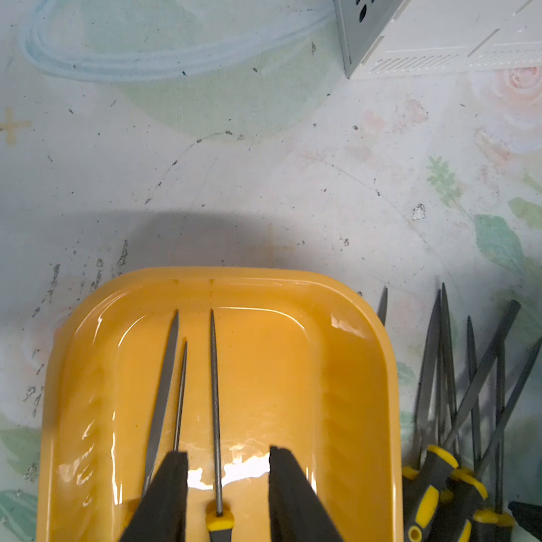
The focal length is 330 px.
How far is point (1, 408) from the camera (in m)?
0.20
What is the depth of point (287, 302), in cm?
21.6
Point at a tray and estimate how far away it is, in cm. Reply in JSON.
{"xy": [305, 353], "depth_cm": 22.4}
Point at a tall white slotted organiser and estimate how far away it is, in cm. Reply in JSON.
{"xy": [464, 11], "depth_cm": 19.5}
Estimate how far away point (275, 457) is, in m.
0.09
